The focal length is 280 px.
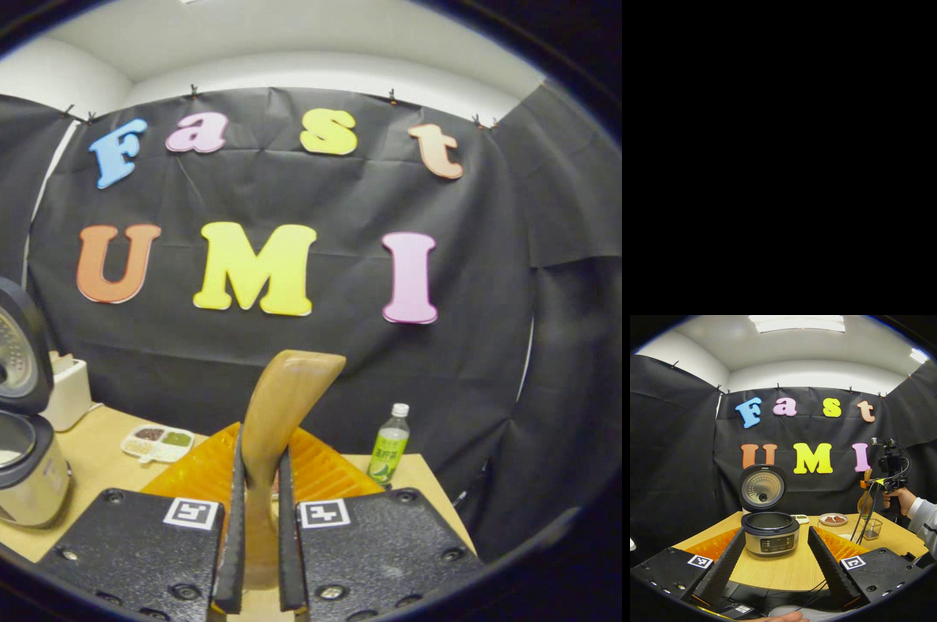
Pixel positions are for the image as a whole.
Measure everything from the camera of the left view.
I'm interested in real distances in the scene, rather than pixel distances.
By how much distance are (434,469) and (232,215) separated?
3.939 ft

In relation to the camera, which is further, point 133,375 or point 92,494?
point 133,375

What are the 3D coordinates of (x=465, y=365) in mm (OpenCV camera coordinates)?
(501, 185, 768)

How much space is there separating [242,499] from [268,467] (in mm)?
29

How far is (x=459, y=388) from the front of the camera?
0.77 meters

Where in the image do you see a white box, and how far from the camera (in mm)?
[67, 393], 461 mm

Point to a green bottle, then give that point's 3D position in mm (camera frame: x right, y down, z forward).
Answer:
[388,444], at (162, 287, 465)

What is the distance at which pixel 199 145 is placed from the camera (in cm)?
74.7

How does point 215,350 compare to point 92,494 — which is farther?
point 215,350

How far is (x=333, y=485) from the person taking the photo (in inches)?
3.12

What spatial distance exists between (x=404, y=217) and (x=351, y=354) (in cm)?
50.3

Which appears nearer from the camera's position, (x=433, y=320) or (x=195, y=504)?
(x=195, y=504)

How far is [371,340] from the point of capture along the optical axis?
0.79 m

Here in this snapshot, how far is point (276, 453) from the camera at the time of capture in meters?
0.10

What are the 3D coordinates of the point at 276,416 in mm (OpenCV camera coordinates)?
(-11, 44, 95)

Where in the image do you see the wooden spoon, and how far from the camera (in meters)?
(285, 389), 0.096 meters

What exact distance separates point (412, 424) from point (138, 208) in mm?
1214

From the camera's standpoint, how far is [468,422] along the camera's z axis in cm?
75.4

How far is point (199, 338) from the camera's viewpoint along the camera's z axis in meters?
0.78

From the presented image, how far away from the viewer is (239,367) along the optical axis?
30.99 inches
